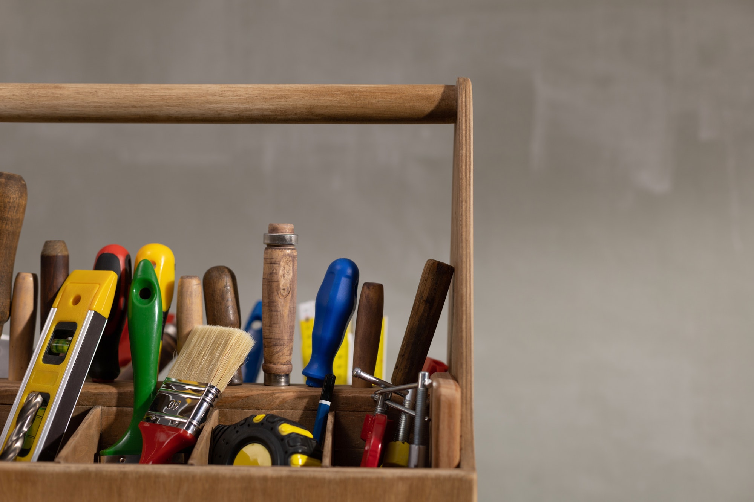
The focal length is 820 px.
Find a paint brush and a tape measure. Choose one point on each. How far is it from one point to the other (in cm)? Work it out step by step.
Paint brush: at (191, 390), depth: about 59.4 cm
Tape measure: at (264, 443), depth: about 57.3 cm
Offset across the image: about 6.5 cm
Depth offset = 59.4 - 57.3 = 2.1 cm
Straight-line distance = sqrt(offset across the image^2 + depth offset^2) = sqrt(6.5^2 + 2.1^2) = 6.8 cm
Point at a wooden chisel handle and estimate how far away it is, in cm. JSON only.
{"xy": [278, 303], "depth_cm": 65.6}
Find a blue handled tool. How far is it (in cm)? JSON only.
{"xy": [331, 318], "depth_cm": 66.2}
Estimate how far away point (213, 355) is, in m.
0.605
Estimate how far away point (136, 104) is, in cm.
65.7
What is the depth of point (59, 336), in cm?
58.8
